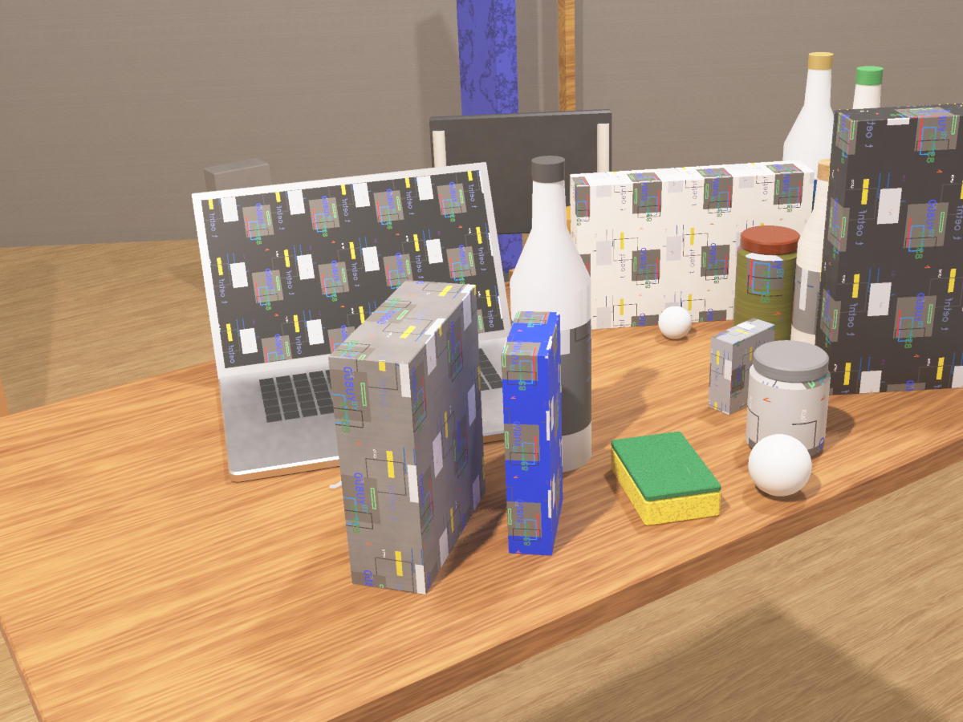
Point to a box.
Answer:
(735, 363)

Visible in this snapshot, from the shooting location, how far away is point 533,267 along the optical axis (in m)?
1.055

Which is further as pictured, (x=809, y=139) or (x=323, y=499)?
(x=809, y=139)

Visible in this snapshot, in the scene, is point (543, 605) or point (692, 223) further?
point (692, 223)

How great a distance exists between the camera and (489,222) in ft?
4.630

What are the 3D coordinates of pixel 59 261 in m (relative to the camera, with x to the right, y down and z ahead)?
(-1.642, -0.389, 4.500)

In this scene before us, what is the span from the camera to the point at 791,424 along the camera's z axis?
43.53 inches

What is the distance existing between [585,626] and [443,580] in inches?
4.91

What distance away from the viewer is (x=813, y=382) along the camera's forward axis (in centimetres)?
109.5

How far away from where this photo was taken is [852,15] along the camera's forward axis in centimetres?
433.9

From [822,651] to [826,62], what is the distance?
1.207 metres

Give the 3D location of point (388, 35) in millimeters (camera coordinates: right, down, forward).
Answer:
(-352, -1227, 4355)

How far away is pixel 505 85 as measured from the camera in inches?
149.09

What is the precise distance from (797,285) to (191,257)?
3.515m

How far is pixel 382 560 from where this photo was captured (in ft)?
3.122

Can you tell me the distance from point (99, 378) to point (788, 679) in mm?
2248

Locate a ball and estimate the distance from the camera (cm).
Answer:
[675,322], 138.6 cm

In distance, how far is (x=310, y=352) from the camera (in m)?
1.357
